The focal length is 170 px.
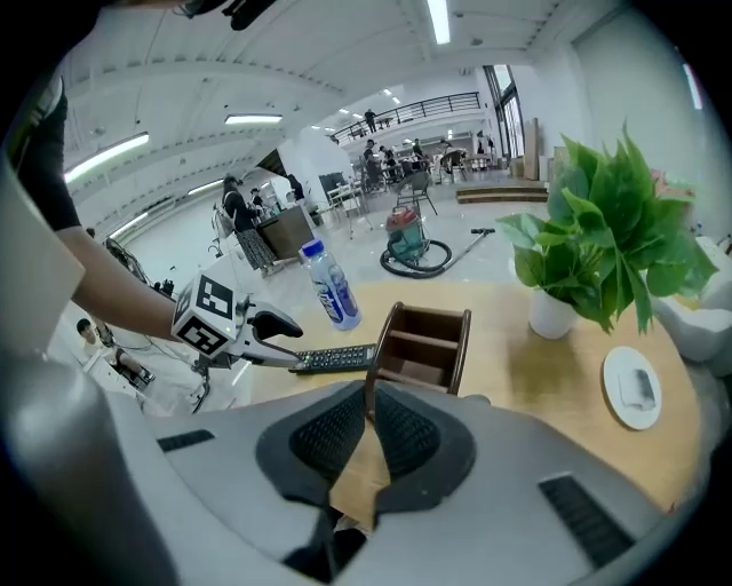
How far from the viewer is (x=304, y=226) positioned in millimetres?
2333

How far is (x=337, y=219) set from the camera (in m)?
4.234

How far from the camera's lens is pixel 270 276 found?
2.477 metres

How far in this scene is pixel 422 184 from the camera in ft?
6.886

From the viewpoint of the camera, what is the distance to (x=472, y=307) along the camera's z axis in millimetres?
342

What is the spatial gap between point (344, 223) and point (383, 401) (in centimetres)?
397.2

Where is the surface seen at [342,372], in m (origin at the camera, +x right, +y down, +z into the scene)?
(-0.049, 0.148, 0.314)

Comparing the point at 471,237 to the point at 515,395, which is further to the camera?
the point at 471,237

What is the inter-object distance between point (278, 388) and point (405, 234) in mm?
1338

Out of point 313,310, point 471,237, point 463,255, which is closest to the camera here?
point 313,310

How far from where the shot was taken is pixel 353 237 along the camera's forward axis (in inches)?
103.08

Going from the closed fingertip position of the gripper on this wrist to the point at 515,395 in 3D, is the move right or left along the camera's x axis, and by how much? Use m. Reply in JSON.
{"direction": "right", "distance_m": 0.222}

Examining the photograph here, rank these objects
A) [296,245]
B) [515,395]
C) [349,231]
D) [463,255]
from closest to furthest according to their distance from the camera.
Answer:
[515,395]
[463,255]
[296,245]
[349,231]

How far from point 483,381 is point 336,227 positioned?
12.685ft

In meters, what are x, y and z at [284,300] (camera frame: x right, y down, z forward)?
(-0.868, 0.052, 1.690)

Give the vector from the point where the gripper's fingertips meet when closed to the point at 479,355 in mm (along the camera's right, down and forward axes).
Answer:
(197, 49, 151)

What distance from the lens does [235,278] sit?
2773 millimetres

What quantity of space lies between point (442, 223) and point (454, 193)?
173.5cm

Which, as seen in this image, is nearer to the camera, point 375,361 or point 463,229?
point 375,361

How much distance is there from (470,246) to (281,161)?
17.322 feet

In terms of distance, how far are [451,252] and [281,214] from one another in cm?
204.1

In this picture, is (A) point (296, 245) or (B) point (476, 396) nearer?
(B) point (476, 396)

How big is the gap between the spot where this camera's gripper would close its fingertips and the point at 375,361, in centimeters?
9.5

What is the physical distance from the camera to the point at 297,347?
40.1 centimetres

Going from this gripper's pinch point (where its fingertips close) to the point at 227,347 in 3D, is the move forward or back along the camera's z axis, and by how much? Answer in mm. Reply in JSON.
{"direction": "forward", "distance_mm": 79}

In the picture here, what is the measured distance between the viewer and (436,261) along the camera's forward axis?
4.495ft

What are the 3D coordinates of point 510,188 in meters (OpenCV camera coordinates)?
(2.450, -1.843, 2.184)
